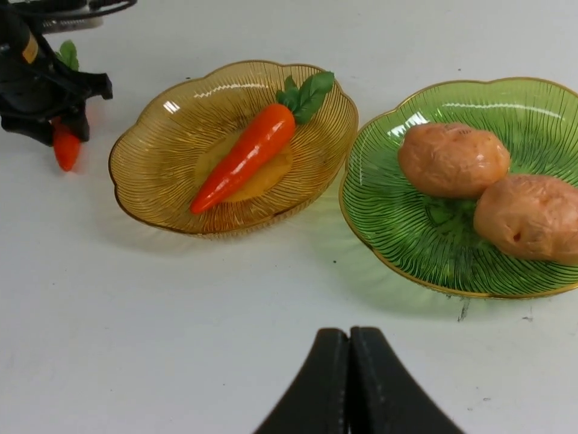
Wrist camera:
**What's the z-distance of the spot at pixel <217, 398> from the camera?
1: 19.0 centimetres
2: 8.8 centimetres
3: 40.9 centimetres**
3

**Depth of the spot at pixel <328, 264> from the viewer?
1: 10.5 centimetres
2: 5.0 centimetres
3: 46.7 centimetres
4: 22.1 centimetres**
3

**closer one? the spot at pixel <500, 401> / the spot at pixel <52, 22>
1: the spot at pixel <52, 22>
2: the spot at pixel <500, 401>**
2

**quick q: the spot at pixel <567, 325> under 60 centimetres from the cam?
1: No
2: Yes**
2

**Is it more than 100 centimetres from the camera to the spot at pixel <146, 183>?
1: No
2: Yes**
1

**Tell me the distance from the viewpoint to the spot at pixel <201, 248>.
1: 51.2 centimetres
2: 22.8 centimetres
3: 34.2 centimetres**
1

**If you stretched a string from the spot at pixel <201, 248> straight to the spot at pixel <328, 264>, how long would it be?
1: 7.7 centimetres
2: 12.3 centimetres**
2

